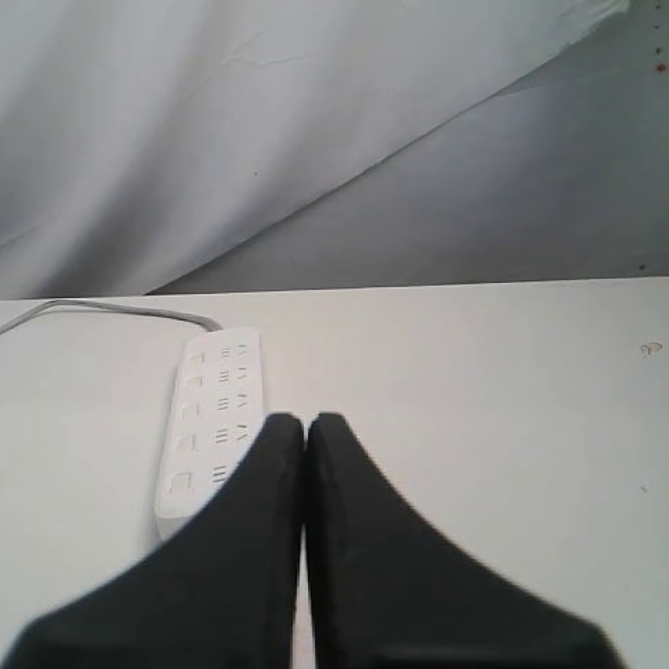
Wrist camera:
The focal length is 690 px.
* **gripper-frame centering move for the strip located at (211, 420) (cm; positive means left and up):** (6.0, -18.2)
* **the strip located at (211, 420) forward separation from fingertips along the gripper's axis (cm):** 34.3
